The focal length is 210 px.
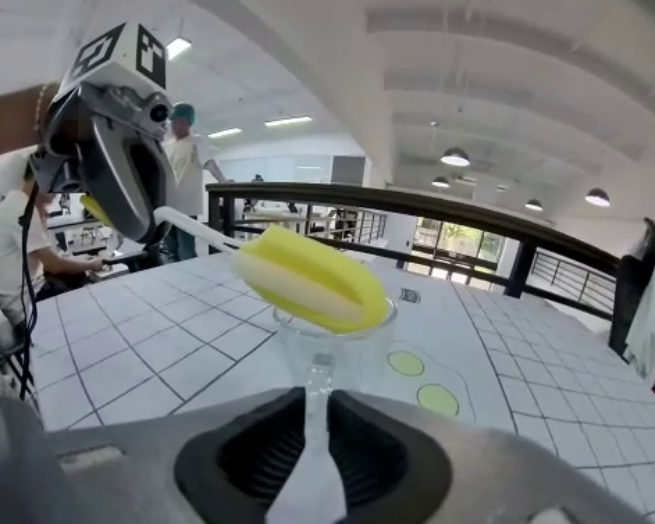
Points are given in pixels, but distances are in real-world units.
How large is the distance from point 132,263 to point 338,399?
50.26 inches

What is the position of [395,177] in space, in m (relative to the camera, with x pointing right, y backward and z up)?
(1.957, -5.793, 2.447)

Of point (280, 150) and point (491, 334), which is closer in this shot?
point (491, 334)

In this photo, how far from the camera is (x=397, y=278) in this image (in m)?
0.57

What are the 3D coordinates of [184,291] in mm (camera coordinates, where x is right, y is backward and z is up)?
(-264, -335, -50)

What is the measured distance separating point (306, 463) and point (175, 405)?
11.8cm

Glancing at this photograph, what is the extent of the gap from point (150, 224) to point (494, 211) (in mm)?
885

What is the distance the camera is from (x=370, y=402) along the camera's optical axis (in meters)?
0.08

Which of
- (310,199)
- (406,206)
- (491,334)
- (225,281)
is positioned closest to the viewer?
(491,334)

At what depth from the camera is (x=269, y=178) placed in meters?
5.44

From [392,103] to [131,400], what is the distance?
5.04 meters

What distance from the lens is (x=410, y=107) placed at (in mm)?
3627

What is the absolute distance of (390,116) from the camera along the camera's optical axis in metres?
3.93

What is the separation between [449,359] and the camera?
239 millimetres

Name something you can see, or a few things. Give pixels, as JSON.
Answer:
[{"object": "clear cup", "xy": [337, 353]}]

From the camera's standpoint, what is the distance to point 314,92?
6.610ft

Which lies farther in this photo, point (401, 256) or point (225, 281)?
point (401, 256)

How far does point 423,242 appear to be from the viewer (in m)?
6.08
